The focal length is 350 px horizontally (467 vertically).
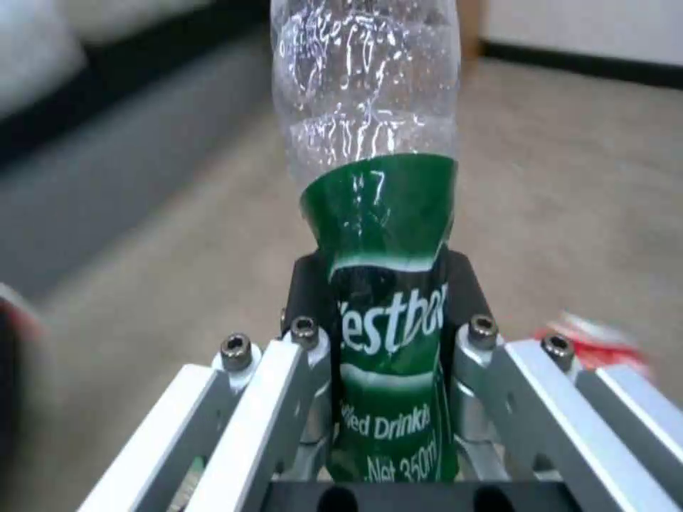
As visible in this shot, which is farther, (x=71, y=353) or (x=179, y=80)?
(x=179, y=80)

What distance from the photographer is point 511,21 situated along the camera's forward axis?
3.684 ft

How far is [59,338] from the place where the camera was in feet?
2.112

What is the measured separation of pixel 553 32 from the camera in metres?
1.072

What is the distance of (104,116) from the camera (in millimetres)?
702

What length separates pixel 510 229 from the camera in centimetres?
70.9

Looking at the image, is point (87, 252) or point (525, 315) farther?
point (87, 252)

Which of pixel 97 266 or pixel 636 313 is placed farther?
pixel 97 266

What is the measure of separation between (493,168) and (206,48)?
2.445ft

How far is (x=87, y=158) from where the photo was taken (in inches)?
26.89

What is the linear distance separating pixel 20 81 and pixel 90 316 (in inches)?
12.78

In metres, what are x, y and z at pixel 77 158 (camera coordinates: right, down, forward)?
(-0.512, -0.141, 0.666)

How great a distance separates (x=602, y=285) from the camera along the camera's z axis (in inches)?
23.88

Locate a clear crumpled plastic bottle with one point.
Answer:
(370, 143)

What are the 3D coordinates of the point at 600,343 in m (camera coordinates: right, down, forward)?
(0.359, 0.090, 0.479)

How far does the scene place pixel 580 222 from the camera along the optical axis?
704mm

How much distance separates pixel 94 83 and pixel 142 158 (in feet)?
0.456

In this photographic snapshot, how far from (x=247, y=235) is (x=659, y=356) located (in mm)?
746
